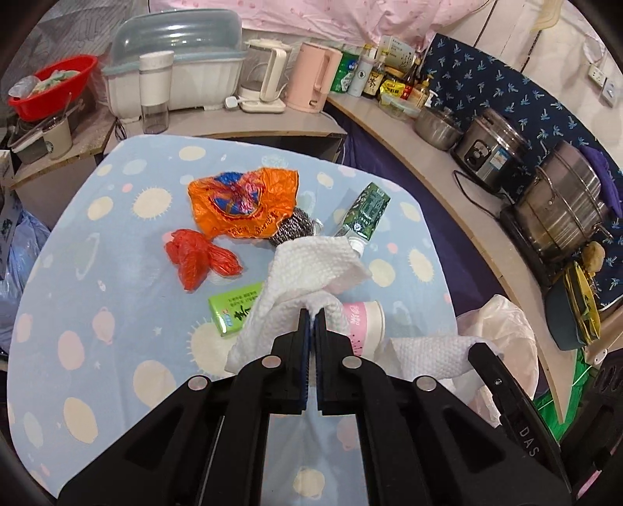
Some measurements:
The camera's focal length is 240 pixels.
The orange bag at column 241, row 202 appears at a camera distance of 268 mm.
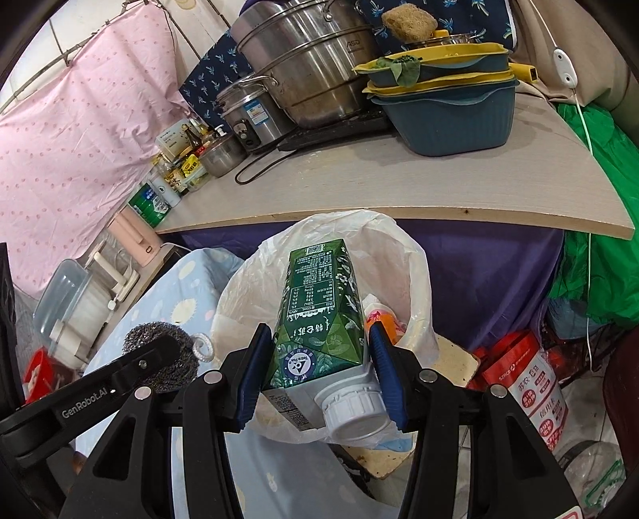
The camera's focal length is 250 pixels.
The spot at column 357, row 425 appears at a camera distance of 81 mm.
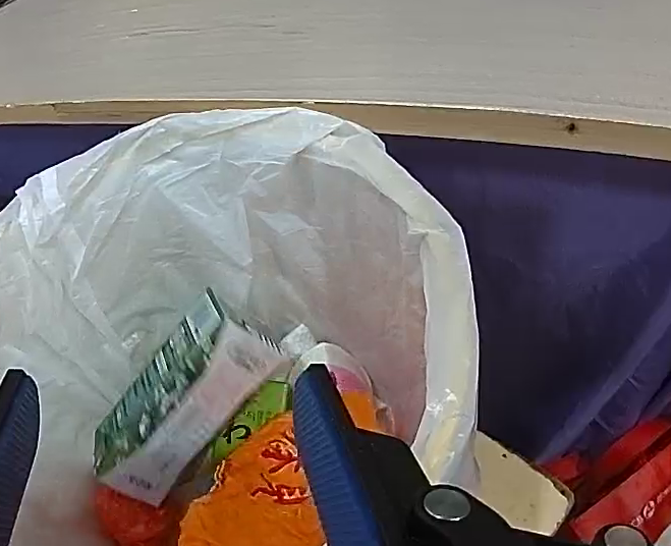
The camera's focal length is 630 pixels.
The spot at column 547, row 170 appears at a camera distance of 396 mm.
